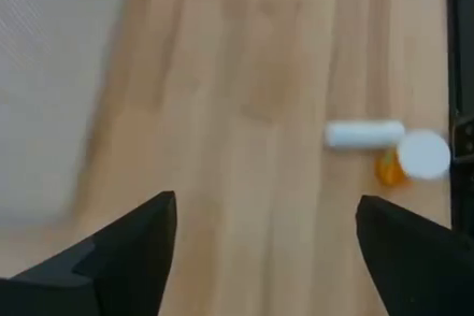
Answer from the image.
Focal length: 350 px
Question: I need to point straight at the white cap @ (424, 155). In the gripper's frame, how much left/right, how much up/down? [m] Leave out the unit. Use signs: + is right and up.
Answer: (0.153, -0.054)

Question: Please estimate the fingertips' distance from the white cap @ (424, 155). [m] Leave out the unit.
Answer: 0.245

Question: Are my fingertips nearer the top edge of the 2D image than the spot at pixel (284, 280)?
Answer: yes

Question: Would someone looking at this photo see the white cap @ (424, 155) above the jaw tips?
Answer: yes

